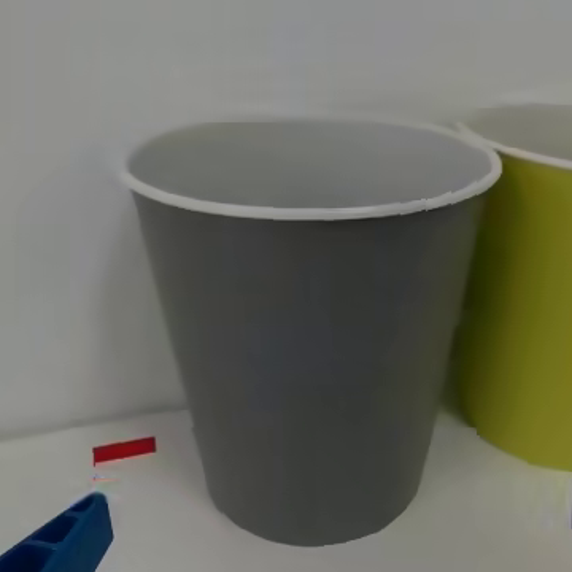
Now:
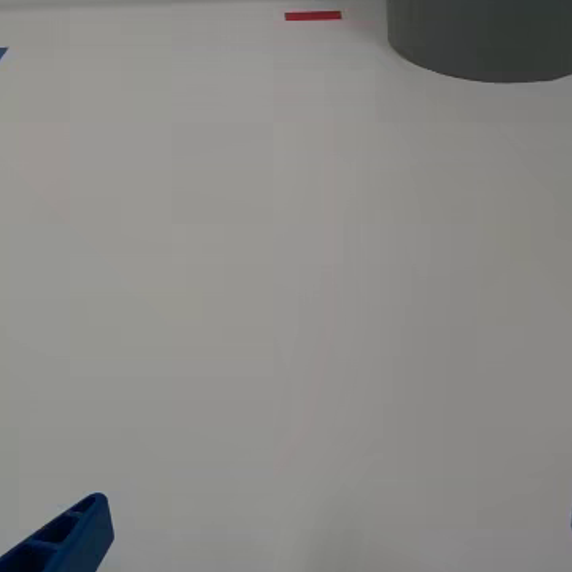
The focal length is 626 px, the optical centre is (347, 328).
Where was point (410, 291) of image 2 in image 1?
out of view
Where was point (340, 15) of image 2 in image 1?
[154, 444]
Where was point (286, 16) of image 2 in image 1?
[95, 454]
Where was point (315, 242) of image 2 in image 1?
out of view
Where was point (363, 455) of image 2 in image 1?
out of view
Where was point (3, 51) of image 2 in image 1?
out of view
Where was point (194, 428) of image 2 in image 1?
out of view
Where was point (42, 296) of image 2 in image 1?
out of view
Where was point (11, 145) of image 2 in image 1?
out of view
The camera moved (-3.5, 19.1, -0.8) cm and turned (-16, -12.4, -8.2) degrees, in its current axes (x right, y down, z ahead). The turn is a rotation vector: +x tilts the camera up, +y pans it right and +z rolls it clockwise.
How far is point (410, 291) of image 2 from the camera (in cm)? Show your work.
In image 1: out of view, so can't triangulate
Depth by eye ≈ 27.1 cm
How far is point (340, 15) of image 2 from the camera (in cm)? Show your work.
In image 1: (154, 444)
Lens distortion: small
Corrected for the turn = (154, 444) rotated by (16, 12.4, 8.2) degrees = (295, 249)
Parallax in y = 249 - 15 = 234 px
Pixels from centre = 249 - 328 = -79 px
Depth = (focal length * move down - pixels from centre * move ahead) / parallax = (626 * 19.1 - (-79) * (-0.8)) / 234 = (11956.6 - 63.2) / 234 = 11893.4 / 234 = 50.8 cm
